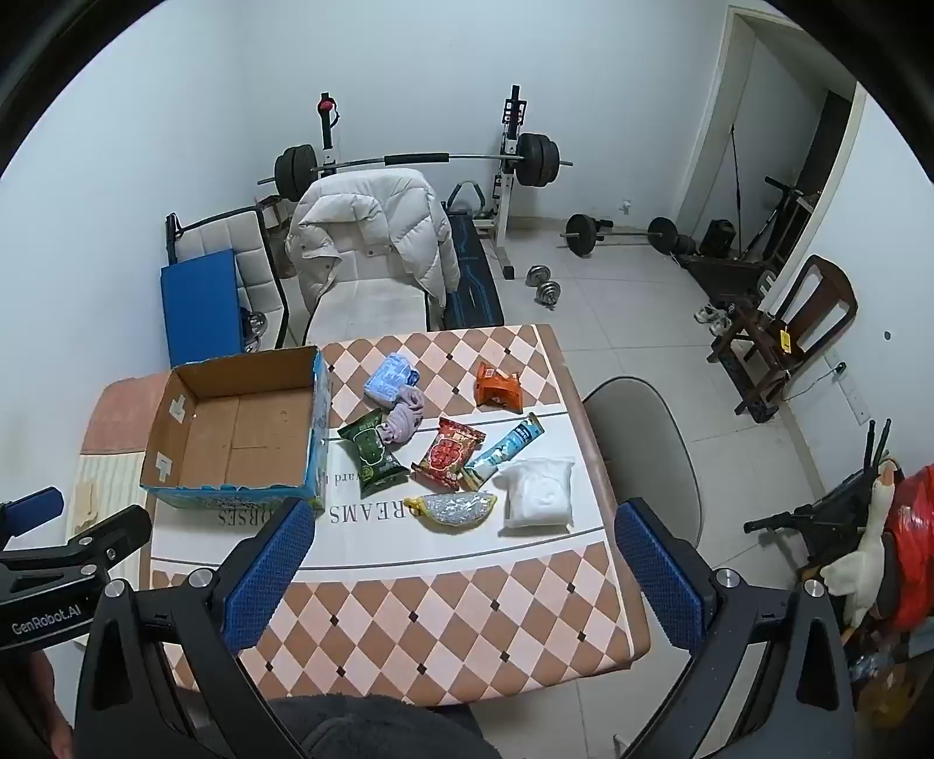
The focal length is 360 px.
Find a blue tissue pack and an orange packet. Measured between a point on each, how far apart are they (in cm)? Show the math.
Blue tissue pack: at (389, 377), depth ≈ 64.5 cm
Orange packet: at (497, 386), depth ≈ 64.3 cm
Offset in the image plane ≈ 19.6 cm
Depth offset = 64.5 - 64.3 = 0.2 cm
Total distance = sqrt(offset in the image plane^2 + depth offset^2) = sqrt(19.6^2 + 0.2^2) = 19.6 cm
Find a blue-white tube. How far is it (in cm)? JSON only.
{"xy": [505, 447], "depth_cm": 59.2}
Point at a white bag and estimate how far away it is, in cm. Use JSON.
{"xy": [540, 494], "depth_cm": 51.5}
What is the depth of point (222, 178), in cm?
120.1
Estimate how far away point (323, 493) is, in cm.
52.3
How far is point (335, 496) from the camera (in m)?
0.55
